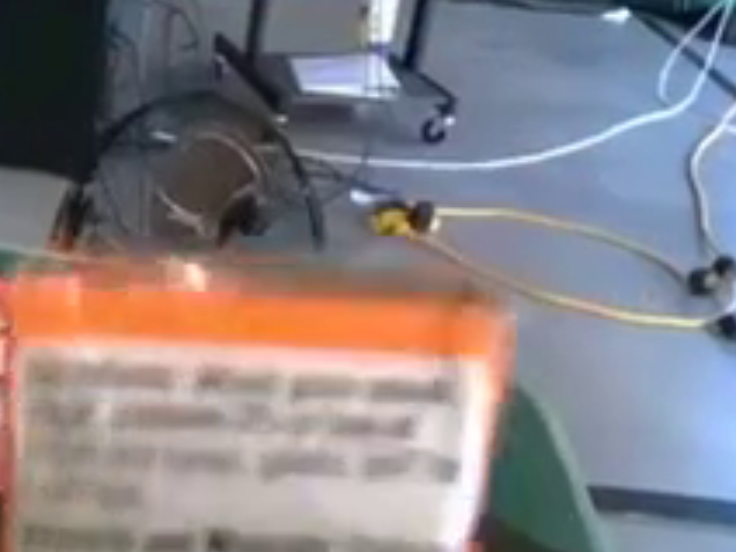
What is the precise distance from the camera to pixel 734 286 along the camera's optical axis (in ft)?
9.133

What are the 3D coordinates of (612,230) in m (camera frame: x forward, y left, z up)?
(2.968, -0.575, 0.105)

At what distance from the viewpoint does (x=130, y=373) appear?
8.1cm

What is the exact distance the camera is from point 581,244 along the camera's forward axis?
286.8cm

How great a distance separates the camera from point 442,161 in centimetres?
319.6

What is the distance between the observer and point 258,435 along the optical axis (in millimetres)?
82

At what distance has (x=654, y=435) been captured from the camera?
2153 millimetres

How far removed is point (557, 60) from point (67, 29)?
85.90 inches

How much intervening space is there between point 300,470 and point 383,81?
3235 mm

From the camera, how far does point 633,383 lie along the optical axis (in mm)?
2310

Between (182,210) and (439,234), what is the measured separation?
1.238 m

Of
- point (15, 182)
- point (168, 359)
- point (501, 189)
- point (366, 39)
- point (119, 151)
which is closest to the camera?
point (168, 359)

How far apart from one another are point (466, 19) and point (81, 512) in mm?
4753

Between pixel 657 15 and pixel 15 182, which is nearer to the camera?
pixel 15 182

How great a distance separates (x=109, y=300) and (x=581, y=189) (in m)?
3.180

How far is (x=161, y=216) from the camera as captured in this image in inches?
63.55

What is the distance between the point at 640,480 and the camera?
6.611 ft

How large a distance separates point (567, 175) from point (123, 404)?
324.5cm

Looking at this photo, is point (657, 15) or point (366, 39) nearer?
point (366, 39)

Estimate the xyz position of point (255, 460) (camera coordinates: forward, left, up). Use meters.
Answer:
(0.082, 0.008, -0.013)

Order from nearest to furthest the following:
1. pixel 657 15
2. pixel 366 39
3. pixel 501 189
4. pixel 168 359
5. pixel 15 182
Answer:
pixel 168 359, pixel 15 182, pixel 501 189, pixel 366 39, pixel 657 15

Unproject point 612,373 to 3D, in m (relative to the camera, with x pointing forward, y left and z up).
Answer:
(2.337, -0.458, -0.193)
